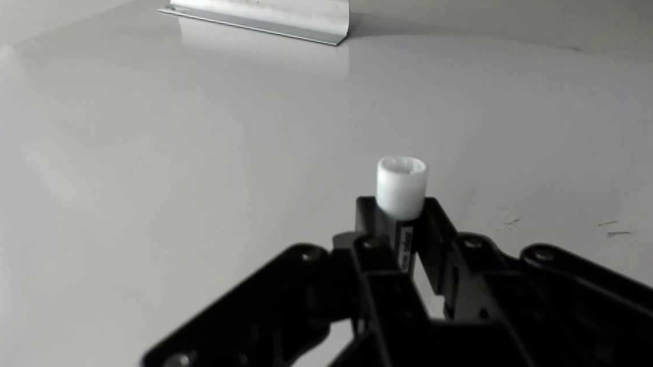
**What depth would a depth sensor at the camera report for pixel column 367, row 205? Round it.**
The image puts pixel column 367, row 205 at a depth of 0.16 metres.

**Tell me the distance between pixel column 396, row 124 and pixel column 49, row 149. Round it.**
Between pixel column 396, row 124 and pixel column 49, row 149, the distance is 0.30 metres.

**Between pixel column 396, row 124 and pixel column 31, row 195, which is further from where the shot was taken?**
Comparing pixel column 396, row 124 and pixel column 31, row 195, the more distant object is pixel column 396, row 124.

**How far is pixel column 367, row 205 located from pixel column 636, row 108? Round it.**
Pixel column 367, row 205 and pixel column 636, row 108 sit about 0.37 metres from each other.

**Work out how far pixel column 474, row 140 is from pixel column 41, row 186. Round it.**
The distance of pixel column 474, row 140 from pixel column 41, row 186 is about 0.35 metres.

**the depth at pixel column 49, row 149? Round it.**
The distance between the lens and pixel column 49, row 149 is 0.36 metres.

**Can you tell how far pixel column 41, row 186 is from the camera? Round it.**
The camera is separated from pixel column 41, row 186 by 0.32 metres.

